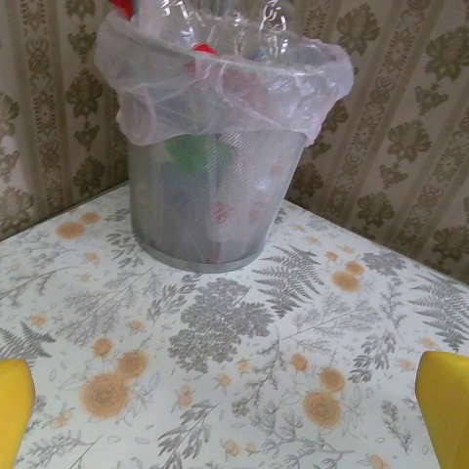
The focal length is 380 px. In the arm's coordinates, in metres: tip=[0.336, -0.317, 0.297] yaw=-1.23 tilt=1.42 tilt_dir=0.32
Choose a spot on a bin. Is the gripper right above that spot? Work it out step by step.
Bin: at (211, 209)
Going straight down, the gripper lands: below the image
Error right in the image: about 0.012 m
Error up in the image: about 0.336 m
Image right, in the arm's axes = (cos(yaw), sin(yaw)) = (cos(-1.23), sin(-1.23)) = (0.334, -0.942)
Image up, in the arm's axes = (-sin(yaw), cos(yaw)) = (0.942, 0.334)
Move = error right * image right + error up * image up = 0.012 * (0.334, -0.942) + 0.336 * (0.942, 0.334) = (0.321, 0.101) m
Target = tip + move = (0.336, -0.317) + (0.321, 0.101) = (0.657, -0.216) m
Distance to move = sqrt(0.321^2 + 0.101^2) = 0.337 m
Lined up (within 0.02 m)? 0.337 >= 0.02, so no
